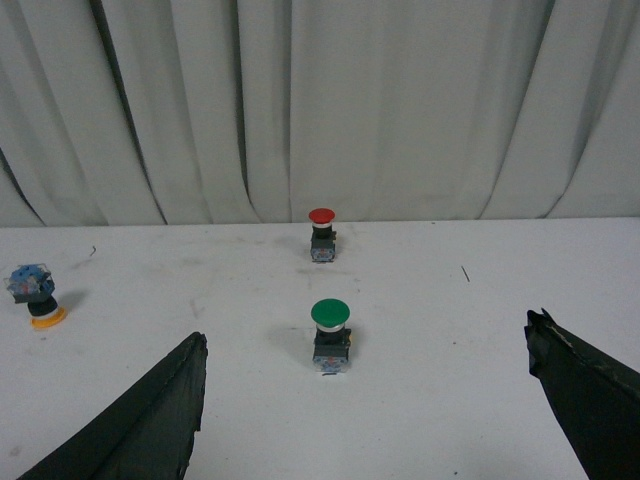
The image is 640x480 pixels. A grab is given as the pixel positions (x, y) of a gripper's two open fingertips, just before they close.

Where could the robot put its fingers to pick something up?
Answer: [[302, 331], [359, 334]]

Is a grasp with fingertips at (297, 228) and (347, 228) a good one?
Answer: Yes

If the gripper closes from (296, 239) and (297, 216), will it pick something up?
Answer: No

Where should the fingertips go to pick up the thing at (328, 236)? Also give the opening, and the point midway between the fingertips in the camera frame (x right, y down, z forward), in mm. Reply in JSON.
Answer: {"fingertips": [[303, 232], [341, 231]], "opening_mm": 57, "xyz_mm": [2, -19, 589]}

